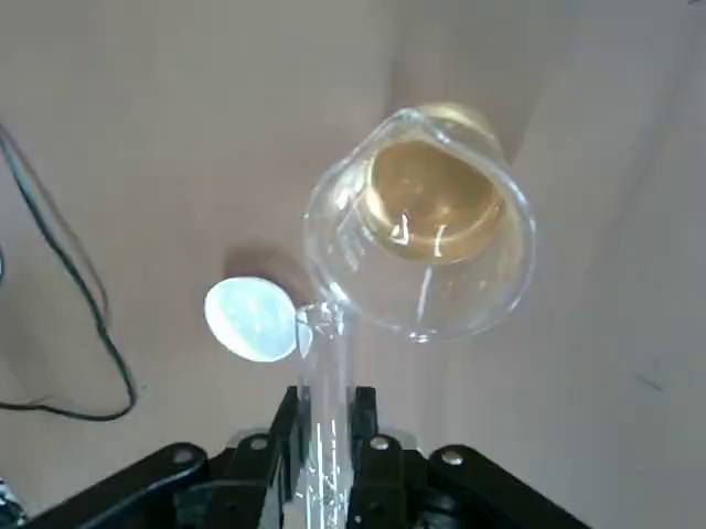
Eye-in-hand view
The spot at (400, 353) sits 30 centimeters from the camera.
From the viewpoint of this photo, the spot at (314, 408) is 15 centimeters away.
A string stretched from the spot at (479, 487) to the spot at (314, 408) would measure 7 centimeters.
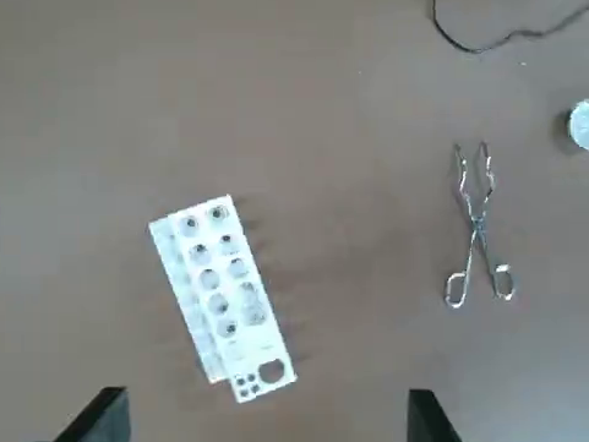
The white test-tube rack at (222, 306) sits 51 centimeters from the camera.
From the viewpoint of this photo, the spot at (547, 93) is 69 centimeters away.
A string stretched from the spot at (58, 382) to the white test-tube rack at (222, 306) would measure 24 centimeters.
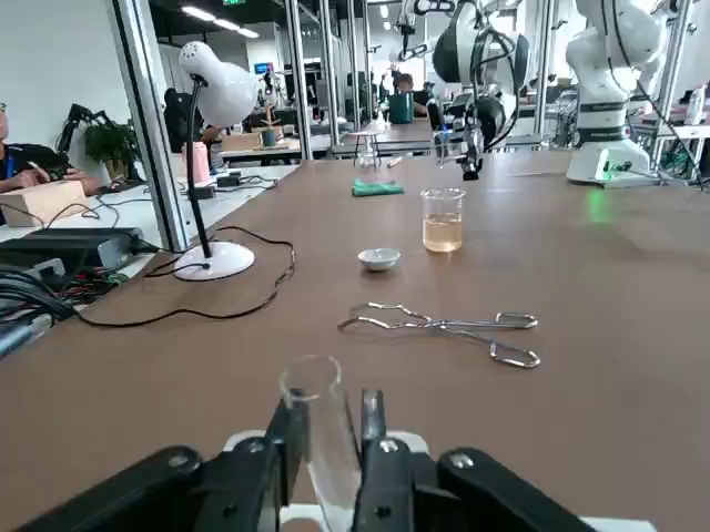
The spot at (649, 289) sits 57 centimeters from the camera.
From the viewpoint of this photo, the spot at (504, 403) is 38 centimeters away.
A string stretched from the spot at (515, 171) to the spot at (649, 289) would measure 92 centimeters.
